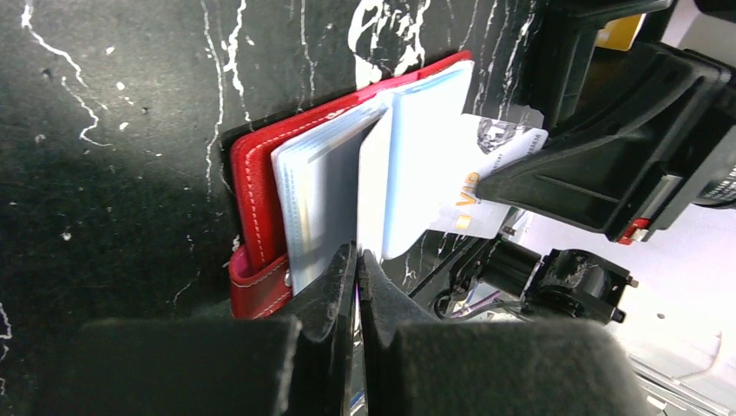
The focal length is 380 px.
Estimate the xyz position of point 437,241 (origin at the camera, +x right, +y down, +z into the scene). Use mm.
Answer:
(64, 25, 316)

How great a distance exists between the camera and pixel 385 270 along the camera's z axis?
25.1 cm

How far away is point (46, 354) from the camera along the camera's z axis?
3.73 inches

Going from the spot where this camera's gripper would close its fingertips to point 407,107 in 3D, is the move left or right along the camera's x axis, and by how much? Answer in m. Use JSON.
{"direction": "right", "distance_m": 0.023}

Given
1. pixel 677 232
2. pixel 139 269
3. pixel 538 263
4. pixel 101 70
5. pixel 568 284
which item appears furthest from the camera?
pixel 677 232

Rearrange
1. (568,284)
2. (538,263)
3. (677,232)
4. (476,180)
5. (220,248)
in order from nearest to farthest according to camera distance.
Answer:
(220,248)
(476,180)
(568,284)
(538,263)
(677,232)

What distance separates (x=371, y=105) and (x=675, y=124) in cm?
15.8

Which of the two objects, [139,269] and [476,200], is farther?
[476,200]

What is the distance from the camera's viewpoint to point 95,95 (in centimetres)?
8.1

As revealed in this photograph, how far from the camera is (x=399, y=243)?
212 mm

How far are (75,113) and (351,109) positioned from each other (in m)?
0.090

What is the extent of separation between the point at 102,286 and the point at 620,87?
257mm

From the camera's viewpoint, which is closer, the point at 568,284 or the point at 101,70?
the point at 101,70

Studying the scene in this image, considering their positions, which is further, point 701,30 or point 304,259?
point 701,30

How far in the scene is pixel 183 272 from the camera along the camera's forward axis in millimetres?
119

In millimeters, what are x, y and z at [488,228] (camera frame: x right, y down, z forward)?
(88, 12, 259)

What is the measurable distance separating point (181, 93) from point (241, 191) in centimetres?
3.5

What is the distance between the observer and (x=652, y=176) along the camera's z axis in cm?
20.0

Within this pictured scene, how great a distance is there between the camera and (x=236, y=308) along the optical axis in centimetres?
13.8

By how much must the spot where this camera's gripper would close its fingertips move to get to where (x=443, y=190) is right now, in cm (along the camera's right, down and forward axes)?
(5.5, -3.1, 8.8)

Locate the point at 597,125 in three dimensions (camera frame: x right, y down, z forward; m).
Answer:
(0.132, -0.048, 0.208)

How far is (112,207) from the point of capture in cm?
9.3

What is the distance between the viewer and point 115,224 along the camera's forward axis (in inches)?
3.78

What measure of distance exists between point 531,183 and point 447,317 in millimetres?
263

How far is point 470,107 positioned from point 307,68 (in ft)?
0.531

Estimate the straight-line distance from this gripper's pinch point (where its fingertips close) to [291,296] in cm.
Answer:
3.4

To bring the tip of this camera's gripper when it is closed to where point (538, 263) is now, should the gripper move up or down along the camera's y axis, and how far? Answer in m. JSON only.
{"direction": "down", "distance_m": 0.043}
